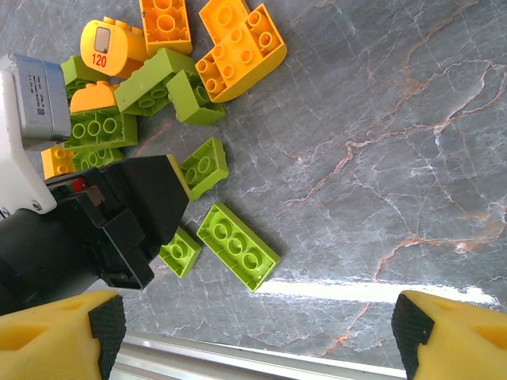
> Is the green lego at pixel (233, 241) sitting left or right of the fingertips? Answer in JSON.
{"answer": "left"}
> Is the large orange lego at pixel (252, 51) beyond where the jaws end up after a 30cm advance along their pointing direction? Answer in JSON.
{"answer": false}
> Along the approach direction, how far is the green lego at pixel (233, 241) past the fingertips, in centimeters? Answer in JSON.
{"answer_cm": 12.4}
> How far laterally do the gripper fingers have to travel to be aligned with the large orange lego at pixel (252, 51), in centimeters? Answer in JSON. Count right as positive.
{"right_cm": -0.3}
> how about the large orange lego at pixel (252, 51), up or down from the tool axis in the gripper cam? Answer in JSON.
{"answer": "up"}
